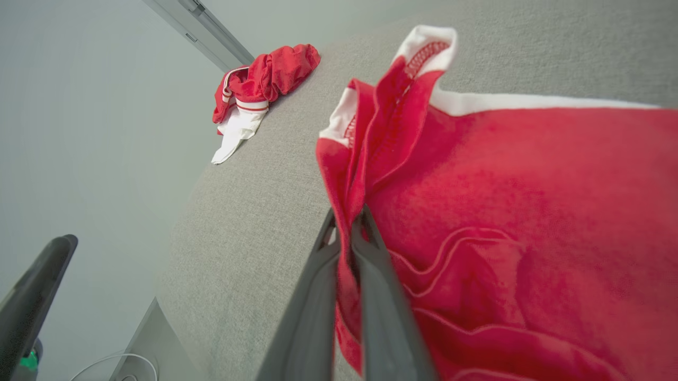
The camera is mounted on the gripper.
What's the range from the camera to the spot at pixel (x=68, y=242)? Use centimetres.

14.8 cm

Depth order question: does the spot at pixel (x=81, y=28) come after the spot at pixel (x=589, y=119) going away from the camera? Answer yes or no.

yes

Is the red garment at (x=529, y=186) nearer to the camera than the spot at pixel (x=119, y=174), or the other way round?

the red garment at (x=529, y=186)

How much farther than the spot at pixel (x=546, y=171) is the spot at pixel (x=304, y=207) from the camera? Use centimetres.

11.6 cm

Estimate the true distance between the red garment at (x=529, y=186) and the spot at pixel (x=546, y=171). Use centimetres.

1.2 cm

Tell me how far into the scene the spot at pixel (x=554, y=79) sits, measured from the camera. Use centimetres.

16.8 cm

